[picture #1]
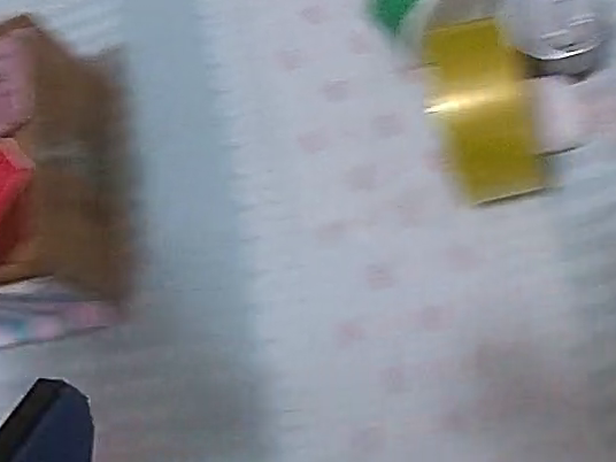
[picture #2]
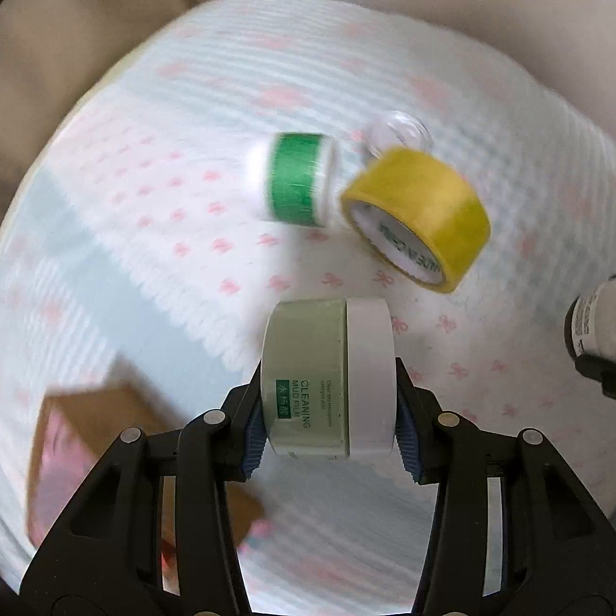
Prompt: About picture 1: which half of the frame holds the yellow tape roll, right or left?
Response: right

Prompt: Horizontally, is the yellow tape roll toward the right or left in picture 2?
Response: right

